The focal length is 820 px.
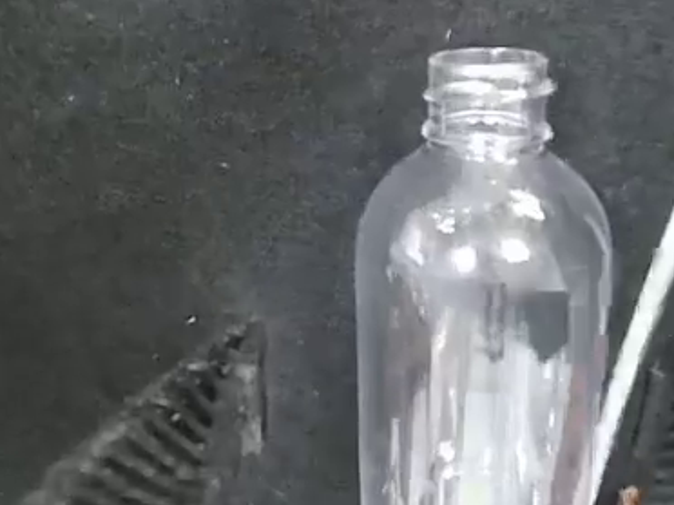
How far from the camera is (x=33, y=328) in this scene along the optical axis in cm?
16.2

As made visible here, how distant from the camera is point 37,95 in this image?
146mm

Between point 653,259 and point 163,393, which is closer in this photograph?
point 163,393

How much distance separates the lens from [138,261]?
15.8 cm

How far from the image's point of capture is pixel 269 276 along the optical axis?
0.160 meters

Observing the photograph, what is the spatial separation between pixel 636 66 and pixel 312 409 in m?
0.092

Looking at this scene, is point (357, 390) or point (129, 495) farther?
point (357, 390)

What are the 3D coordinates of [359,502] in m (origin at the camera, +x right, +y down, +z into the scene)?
(0.005, 0.054, 0.179)

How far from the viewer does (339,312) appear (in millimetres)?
163

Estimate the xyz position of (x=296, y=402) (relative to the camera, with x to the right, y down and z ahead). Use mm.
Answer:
(-8, 31, 170)

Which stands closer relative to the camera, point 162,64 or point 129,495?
point 129,495

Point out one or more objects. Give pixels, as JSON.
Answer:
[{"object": "capless bottle", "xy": [481, 411]}]

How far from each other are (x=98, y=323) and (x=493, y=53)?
90 mm

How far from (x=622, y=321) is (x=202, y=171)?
88 mm

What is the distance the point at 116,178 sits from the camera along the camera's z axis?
0.152 meters

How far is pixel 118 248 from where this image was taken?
15.7cm

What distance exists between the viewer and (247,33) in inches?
5.66

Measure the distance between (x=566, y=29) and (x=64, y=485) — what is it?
110mm
